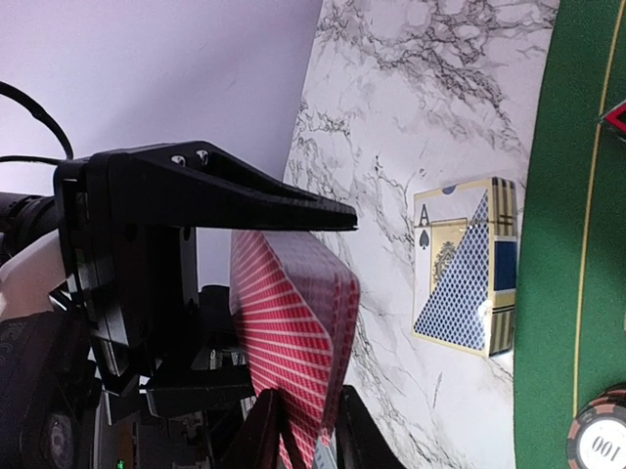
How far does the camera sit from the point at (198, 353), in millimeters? Depth: 138 mm.
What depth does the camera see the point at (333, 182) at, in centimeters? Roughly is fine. I'd say 37 cm.
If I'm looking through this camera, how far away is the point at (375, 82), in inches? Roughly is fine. I'd say 11 in.
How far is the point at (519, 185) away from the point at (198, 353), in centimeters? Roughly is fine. About 18 cm.
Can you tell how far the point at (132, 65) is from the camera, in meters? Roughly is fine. The depth is 0.42 m.
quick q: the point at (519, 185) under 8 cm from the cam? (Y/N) N
